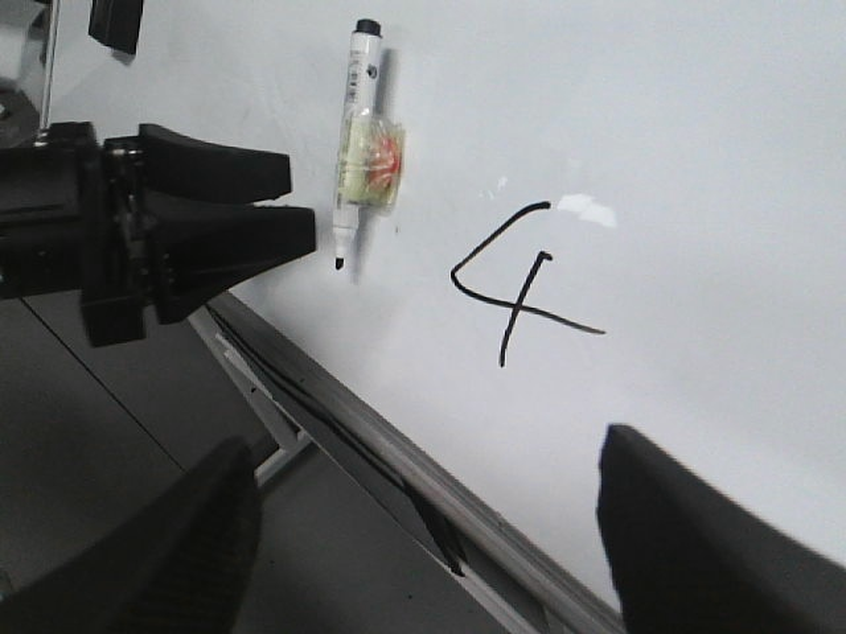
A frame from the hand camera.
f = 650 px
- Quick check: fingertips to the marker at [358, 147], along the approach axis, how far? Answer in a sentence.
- Counting only the direction the gripper points, the marker at [358, 147] is ahead of the jaw tips by 9.9 in.
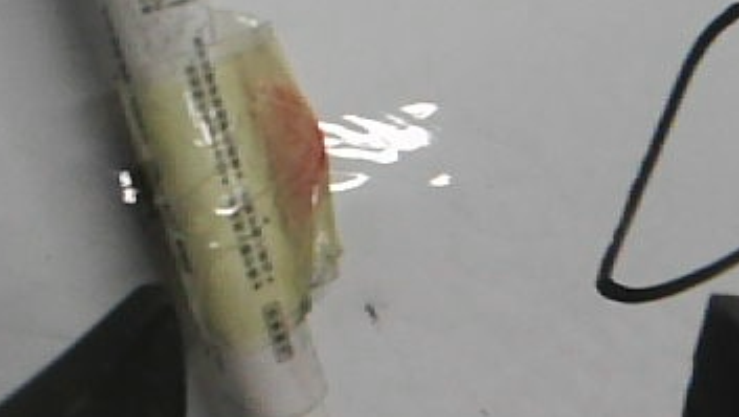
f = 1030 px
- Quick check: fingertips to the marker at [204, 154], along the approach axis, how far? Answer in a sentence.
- Counting only the direction the gripper points, the marker at [204, 154] is ahead of the jaw tips by 1.6 in.
